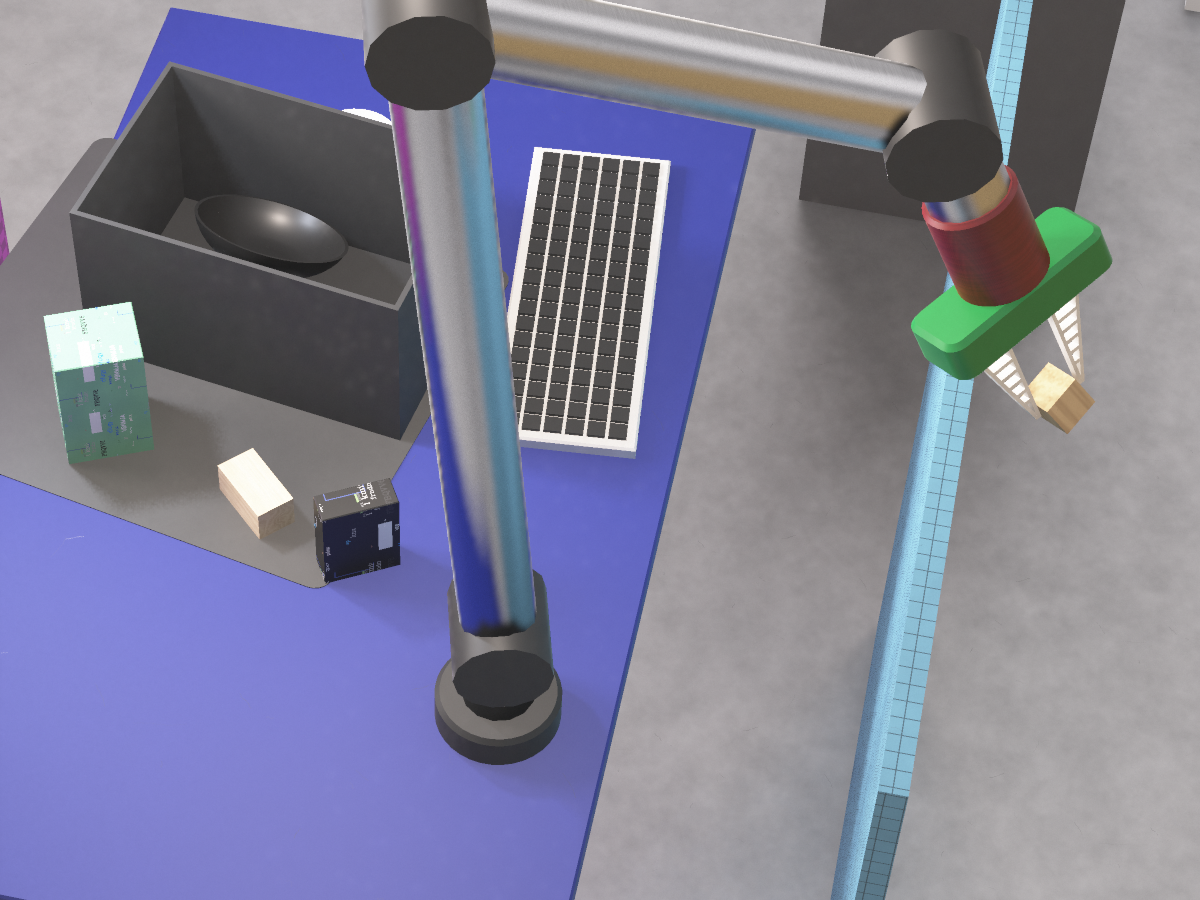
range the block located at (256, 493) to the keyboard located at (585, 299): 0.37m
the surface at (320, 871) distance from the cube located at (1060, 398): 0.68m
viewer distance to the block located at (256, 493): 2.48m
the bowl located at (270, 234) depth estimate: 2.66m
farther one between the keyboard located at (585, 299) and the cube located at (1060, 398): The keyboard
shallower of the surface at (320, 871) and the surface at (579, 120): The surface at (320, 871)
